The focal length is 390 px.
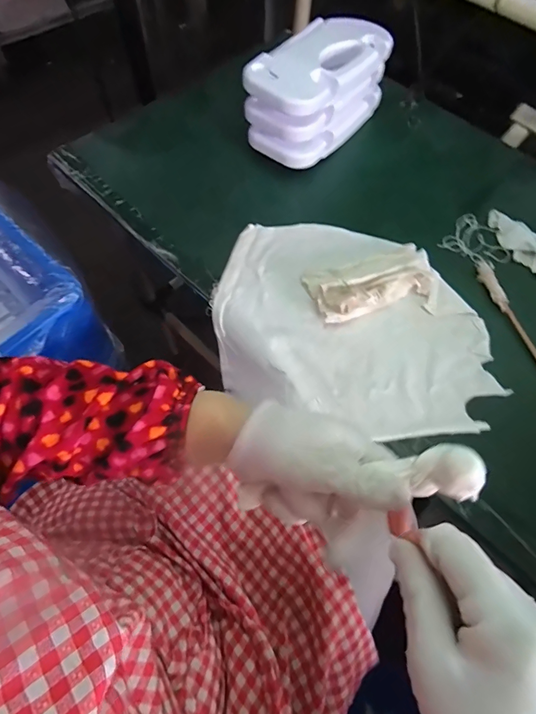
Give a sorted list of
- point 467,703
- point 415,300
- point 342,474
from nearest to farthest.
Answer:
point 467,703 < point 342,474 < point 415,300

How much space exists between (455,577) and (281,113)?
59.7cm

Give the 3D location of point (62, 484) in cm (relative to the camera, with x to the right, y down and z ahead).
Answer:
(-23.9, 14.9, 45.0)

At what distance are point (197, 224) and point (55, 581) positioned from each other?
1.688 feet

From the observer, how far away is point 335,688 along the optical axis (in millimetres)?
344

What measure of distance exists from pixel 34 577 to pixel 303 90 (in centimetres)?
61.9

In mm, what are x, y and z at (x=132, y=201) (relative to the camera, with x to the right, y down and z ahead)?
(-205, -236, 585)

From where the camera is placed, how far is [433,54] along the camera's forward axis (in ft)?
2.900

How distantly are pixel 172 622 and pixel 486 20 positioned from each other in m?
1.186

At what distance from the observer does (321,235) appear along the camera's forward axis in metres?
0.578

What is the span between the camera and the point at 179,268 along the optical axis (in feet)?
1.775

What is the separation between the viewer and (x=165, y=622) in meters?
0.313

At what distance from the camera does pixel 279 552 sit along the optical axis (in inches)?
15.49

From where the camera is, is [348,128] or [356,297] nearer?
[356,297]

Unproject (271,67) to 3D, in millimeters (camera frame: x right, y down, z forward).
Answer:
(6, -416, 554)

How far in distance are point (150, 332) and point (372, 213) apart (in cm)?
66.6

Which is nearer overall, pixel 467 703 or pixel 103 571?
pixel 467 703

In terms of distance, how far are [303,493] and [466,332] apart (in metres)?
0.381

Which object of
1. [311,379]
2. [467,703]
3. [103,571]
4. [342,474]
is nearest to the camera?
[467,703]

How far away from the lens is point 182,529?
0.376 meters

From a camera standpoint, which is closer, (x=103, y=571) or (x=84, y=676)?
(x=84, y=676)

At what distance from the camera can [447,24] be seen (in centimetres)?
84.0

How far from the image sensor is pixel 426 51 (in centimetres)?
88.9
